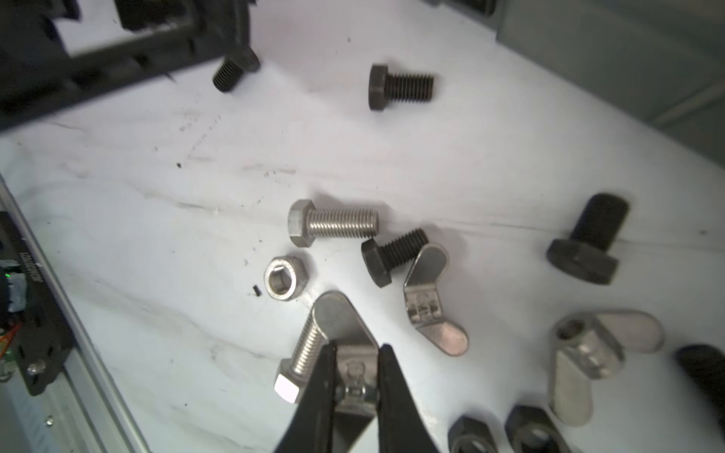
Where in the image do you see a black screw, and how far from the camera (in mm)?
[235,72], 180 mm

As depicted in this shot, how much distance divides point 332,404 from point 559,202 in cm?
12.8

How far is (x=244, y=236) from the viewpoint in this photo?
18.1 cm

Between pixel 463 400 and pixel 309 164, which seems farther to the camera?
pixel 309 164

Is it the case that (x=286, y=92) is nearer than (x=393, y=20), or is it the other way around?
(x=393, y=20)

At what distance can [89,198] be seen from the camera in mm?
245

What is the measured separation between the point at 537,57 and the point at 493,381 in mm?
148

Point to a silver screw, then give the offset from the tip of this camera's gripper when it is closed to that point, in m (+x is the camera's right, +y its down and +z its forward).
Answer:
(304, 353), offset (-0.026, 0.023, 0.048)

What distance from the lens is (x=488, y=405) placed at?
12.6cm

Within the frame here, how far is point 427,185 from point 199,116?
184mm

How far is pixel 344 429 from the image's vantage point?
0.061m

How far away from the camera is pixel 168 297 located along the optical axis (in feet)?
0.665

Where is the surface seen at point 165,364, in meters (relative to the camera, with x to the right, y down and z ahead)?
(-0.147, 0.111, 0.199)

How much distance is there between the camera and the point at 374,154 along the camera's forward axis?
152 millimetres

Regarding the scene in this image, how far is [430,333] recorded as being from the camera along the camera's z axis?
5.10 inches

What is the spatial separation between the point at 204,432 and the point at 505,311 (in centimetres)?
21.7

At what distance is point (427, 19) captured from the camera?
0.481 ft

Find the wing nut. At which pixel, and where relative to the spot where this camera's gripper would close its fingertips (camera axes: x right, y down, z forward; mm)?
(340, 321), offset (-3, -13, -1)

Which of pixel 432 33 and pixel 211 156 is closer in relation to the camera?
pixel 432 33

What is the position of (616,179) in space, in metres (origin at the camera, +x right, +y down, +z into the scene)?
(0.119, -0.014, 0.114)
